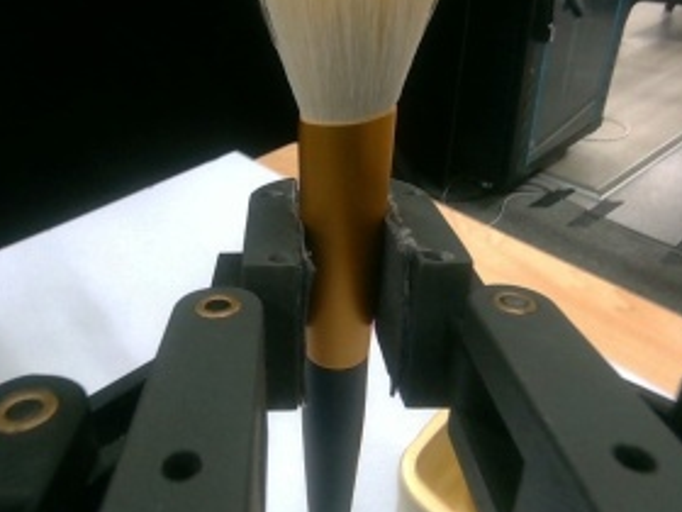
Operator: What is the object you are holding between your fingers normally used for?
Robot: It is normally used for applying makeup powder to the face.
Operator: Who's closer to the camera, the spot at column 568, row 142 or the brush at column 342, row 227?
Robot: the brush at column 342, row 227
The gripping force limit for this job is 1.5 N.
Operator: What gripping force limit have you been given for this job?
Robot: The gripping force limit is 1.5 N.
Operator: How do the spot at column 534, row 447 and the spot at column 403, row 320 compare, which is closer to the camera?
Robot: the spot at column 534, row 447
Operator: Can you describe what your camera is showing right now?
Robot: My dark gripper is holding a makeup brush upright, bristles at the top, over a wooden table with a white sheet on it, with a pale yellow container below and dark equipment on the floor behind.
Operator: When you look at this photo, can you tell me which of the two, the spot at column 522, row 8 or the spot at column 510, row 315, is positioned farther away from the camera that took it?
Robot: the spot at column 522, row 8
Operator: From the camera, how far is the spot at column 169, row 303?
Robot: 0.456 metres
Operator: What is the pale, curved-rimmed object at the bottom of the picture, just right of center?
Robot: It is a pale yellow container with a rounded rim, only partly in view.
